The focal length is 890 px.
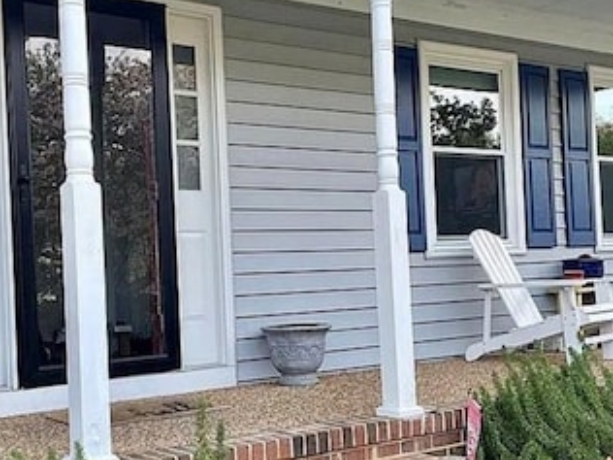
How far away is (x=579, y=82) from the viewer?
677 cm

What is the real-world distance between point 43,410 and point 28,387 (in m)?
0.14

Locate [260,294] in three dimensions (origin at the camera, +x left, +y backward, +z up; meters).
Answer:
(0.26, -4.97, -0.36)

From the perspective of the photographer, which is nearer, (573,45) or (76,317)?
(76,317)

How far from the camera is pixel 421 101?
229 inches

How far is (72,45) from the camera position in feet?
9.53

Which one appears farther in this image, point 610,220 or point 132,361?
point 610,220

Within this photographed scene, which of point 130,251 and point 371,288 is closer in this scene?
point 130,251

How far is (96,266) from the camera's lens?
290cm

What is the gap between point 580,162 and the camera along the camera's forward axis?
266 inches

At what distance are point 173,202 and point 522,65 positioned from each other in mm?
3026

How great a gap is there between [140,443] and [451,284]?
3.05 metres

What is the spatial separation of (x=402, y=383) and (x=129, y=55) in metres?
2.19

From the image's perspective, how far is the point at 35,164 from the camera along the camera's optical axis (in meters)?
4.20

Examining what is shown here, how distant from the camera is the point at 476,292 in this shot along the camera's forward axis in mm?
6012

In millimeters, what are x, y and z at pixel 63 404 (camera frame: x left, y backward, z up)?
(1168, -4176, -838)

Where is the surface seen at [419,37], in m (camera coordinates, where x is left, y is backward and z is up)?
(-0.73, -5.80, 1.24)

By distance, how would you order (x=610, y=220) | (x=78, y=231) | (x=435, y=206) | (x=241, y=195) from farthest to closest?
1. (x=610, y=220)
2. (x=435, y=206)
3. (x=241, y=195)
4. (x=78, y=231)

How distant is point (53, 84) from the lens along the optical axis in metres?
4.31

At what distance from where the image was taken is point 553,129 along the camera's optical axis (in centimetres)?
662

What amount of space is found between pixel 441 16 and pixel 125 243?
266 centimetres

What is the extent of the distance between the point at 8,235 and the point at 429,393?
2170mm

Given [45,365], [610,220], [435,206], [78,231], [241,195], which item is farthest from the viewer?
[610,220]
